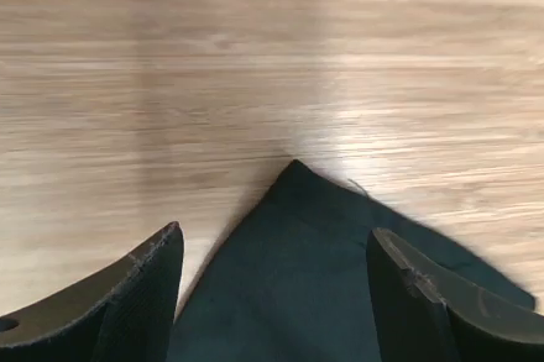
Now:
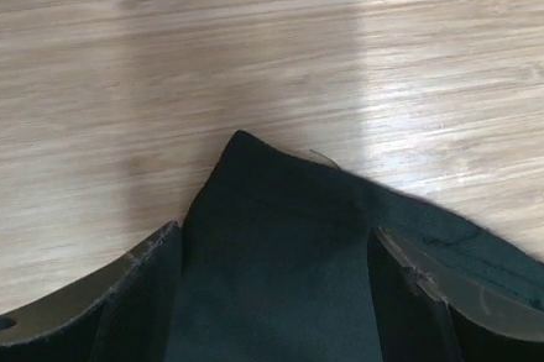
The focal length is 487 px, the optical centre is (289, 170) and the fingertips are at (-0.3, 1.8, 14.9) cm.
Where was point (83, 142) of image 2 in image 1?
[166, 156]
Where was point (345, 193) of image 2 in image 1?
[372, 218]
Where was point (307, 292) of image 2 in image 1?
[331, 304]
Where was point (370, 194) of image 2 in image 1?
[392, 221]
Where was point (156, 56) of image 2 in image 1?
[239, 89]
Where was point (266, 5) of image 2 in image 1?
[333, 57]
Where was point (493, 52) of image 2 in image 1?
[503, 113]
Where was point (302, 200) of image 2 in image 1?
[337, 223]
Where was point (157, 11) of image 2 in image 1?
[246, 53]
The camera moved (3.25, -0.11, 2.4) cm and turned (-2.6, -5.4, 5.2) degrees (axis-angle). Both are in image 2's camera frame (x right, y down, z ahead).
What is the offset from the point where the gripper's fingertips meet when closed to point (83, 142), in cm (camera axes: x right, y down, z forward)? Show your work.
Same point in image 1: (166, 156)
Lens distortion: small
Corrected for the turn = (166, 156) rotated by (2.6, 5.4, -5.2) degrees = (212, 143)
Disparity in x = 212 − 83 = 129 px
Pixels from centre = 212 − 289 = -77 px
Depth = (focal length × move right − pixels from centre × move ahead) ÷ disparity = (487 × 3.25 − (-77) × 2.4) ÷ 129 = (1582.75 − (-184.8)) ÷ 129 = 1767.55 ÷ 129 = 13.7 cm
Right of the camera = (x − centre x) × depth ÷ focal length = (83 − 289) × 13.7 ÷ 487 = -5.8 cm
Down from the camera = (y − centre y) × depth ÷ focal length = (142 − 170) × 13.7 ÷ 487 = -0.8 cm
Offset = (right, down, depth) − fingertips = (-5.8, -0.8, 13.7) − (-0.3, 1.8, 14.9) = (-5.5, -2.6, -1.2) cm
Between the fingers? no
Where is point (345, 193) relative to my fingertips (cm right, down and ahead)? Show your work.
Same point in image 1: (372, 218)
Lens distortion: small
Corrected for the turn = (372, 218) rotated by (2.6, 5.4, -5.2) degrees = (423, 187)
Disparity in x = 423 − 345 = 78 px
Pixels from centre = 423 − 289 = 134 px
Depth = (focal length × move right − pixels from centre × move ahead) ÷ disparity = (487 × 3.25 − 134 × 2.4) ÷ 78 = (1582.75 − 321.6) ÷ 78 = 1261.15 ÷ 78 = 16.2 cm
Right of the camera = (x − centre x) × depth ÷ focal length = (345 − 289) × 16.2 ÷ 487 = 1.9 cm
Down from the camera = (y − centre y) × depth ÷ focal length = (193 − 170) × 16.2 ÷ 487 = 0.8 cm
Offset = (right, down, depth) − fingertips = (1.9, 0.8, 16.2) − (-0.3, 1.8, 14.9) = (2.2, -1.0, 1.3) cm
Between the fingers? no
